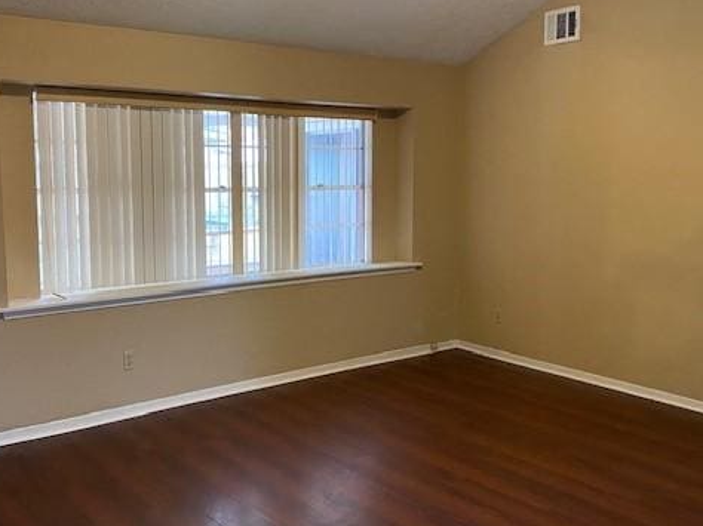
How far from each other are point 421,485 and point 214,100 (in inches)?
104

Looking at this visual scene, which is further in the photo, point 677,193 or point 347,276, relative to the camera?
point 347,276

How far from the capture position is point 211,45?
413 cm

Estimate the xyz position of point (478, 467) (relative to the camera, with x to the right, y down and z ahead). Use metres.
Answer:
(0.62, 0.99, 3.42)

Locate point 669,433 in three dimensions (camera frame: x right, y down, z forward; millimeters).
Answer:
(1742, 932, 3871)

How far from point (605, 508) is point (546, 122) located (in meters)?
2.77

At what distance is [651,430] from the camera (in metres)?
3.91

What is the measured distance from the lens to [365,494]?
3.13 m

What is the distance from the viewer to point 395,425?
3970 mm

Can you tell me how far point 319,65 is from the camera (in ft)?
15.2

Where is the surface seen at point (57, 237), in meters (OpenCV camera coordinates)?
(-1.66, -0.14, 3.85)

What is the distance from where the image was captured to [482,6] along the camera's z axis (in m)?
4.59

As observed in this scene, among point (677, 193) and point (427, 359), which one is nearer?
point (677, 193)

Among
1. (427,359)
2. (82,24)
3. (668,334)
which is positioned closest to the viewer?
(82,24)

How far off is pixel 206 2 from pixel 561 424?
10.2 feet

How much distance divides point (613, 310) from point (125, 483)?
10.4ft

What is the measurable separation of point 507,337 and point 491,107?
5.77 feet

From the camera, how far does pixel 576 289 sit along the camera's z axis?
4813 millimetres

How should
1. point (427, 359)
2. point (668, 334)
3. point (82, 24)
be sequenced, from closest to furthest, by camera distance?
point (82, 24) → point (668, 334) → point (427, 359)

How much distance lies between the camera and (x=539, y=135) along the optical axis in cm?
492

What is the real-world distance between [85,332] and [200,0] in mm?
1959

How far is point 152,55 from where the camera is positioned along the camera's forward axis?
391 centimetres
